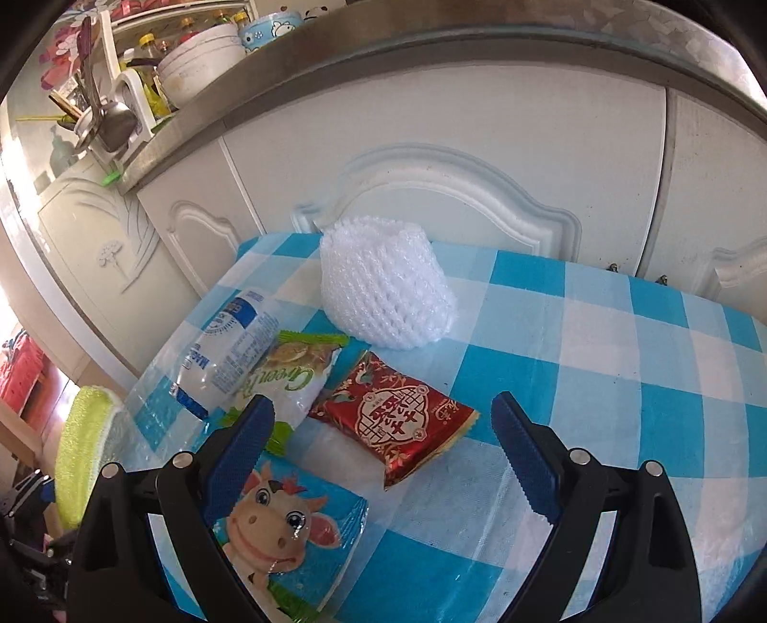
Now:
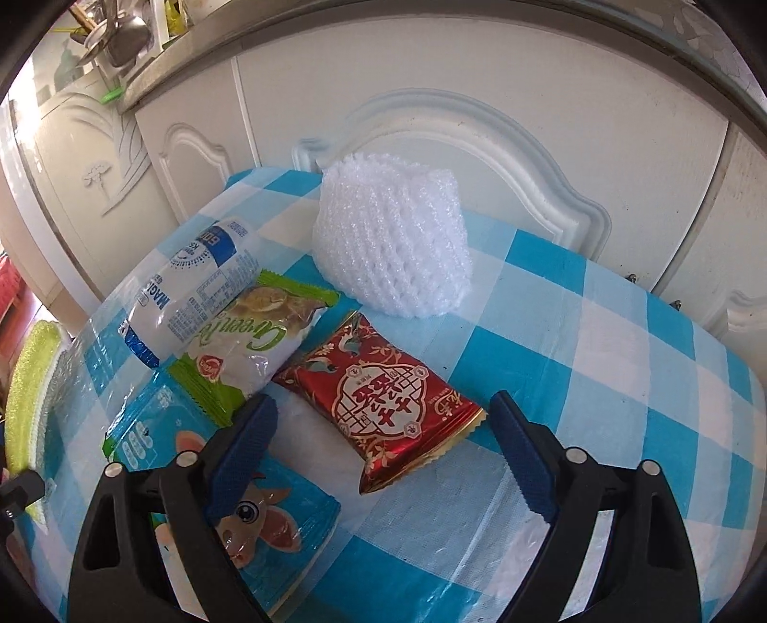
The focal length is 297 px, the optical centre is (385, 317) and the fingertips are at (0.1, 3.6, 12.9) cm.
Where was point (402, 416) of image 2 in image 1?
[410, 425]
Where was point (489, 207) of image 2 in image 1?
[472, 237]
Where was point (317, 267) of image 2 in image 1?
[329, 319]
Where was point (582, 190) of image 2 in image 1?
[547, 202]
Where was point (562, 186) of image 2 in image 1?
[529, 203]
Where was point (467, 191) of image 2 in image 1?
[449, 227]
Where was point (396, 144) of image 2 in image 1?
[379, 197]
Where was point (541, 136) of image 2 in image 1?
[500, 164]
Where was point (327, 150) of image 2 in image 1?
[321, 211]
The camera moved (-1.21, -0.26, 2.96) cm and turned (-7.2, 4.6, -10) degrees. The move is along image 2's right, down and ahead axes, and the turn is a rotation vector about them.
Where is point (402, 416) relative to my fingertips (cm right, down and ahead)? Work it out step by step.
Same point in image 1: (410, 425)
Lens distortion: small
Corrected for the turn = (410, 425) rotated by (7.2, -4.6, 10) degrees = (370, 385)
Shift in x = 370 − 402 = -32 px
Pixels from centre = 370 − 385 = -15 px
Depth = (focal length × move right − pixels from centre × move ahead) / shift = (297 × (-1.21) − (-15) × 2.96) / (-32) = (-359.37 − (-44.4)) / (-32) = -314.97 / (-32) = 9.8 cm
Right of the camera = (x − centre x) × depth / focal length = (402 − 385) × 9.8 / 297 = 0.6 cm
Down from the camera = (y − centre y) × depth / focal length = (416 − 317) × 9.8 / 297 = 3.3 cm
From the fingertips = (right, down, depth) − fingertips = (0.6, 3.3, 9.8) − (0.1, 3.6, 12.9) = (0.5, -0.3, -3.1) cm
If I closed now, would that point be between the fingertips? maybe
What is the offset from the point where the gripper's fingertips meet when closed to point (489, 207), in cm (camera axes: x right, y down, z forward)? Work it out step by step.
Same point in image 1: (472, 237)
Lens distortion: too large to triangulate
Depth by eye ≈ 20.1 cm
Right of the camera ≈ 7.8 cm
Down from the camera ≈ -8.2 cm
From the fingertips = (right, down, depth) − fingertips = (7.8, -8.2, 20.1) − (0.1, 3.6, 12.9) = (7.7, -11.8, 7.2) cm
If I closed now, would that point be between the fingertips? no
